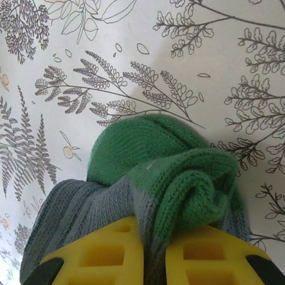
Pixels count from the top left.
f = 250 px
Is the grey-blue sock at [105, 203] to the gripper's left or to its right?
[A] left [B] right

[A]

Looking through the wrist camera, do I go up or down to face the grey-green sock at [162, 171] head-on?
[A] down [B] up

[B]

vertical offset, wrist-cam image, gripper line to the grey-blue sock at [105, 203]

Up 5 millimetres

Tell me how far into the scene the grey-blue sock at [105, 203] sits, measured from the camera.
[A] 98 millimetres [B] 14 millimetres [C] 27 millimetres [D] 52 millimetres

[A]

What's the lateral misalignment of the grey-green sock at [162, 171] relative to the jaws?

Right 2 millimetres

